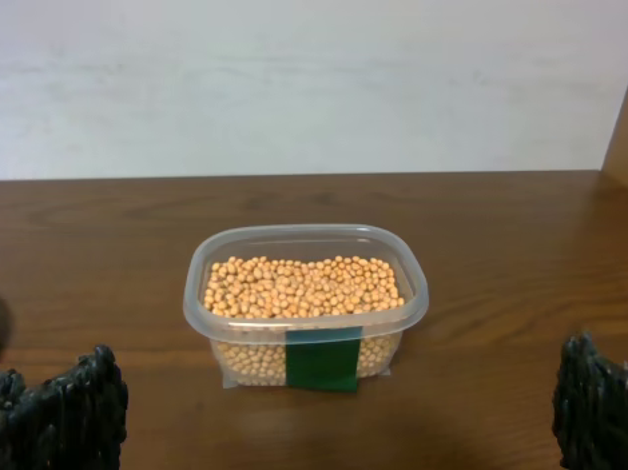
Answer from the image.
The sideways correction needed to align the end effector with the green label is 0.9cm to the left.
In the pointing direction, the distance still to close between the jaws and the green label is 14.8cm.
